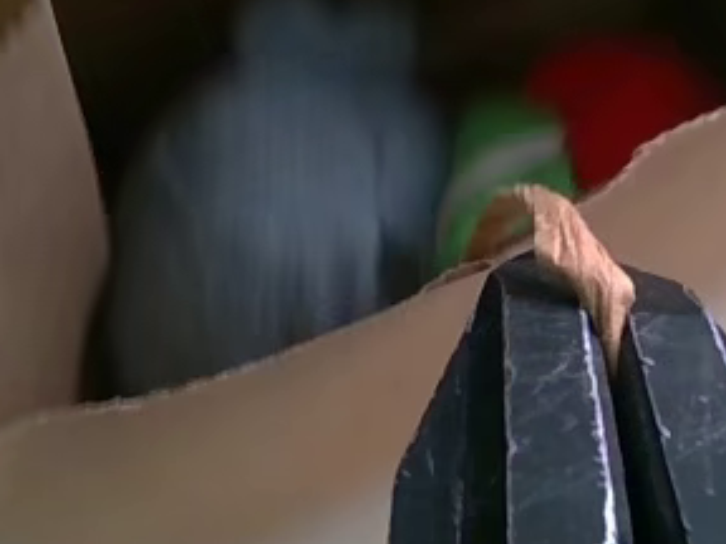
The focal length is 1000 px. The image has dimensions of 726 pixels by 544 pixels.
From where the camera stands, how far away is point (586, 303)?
7.7 centimetres

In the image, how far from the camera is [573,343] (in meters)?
0.07

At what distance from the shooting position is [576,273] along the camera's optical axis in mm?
79

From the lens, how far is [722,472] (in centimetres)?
6.2

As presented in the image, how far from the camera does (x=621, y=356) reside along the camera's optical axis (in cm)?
7.3

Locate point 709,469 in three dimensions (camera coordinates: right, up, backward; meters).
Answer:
(0.022, -0.013, -0.062)

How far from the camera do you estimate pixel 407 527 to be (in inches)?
2.48

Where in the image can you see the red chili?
[623,107]

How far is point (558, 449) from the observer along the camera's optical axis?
0.06 meters

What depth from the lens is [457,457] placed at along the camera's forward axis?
2.59 inches
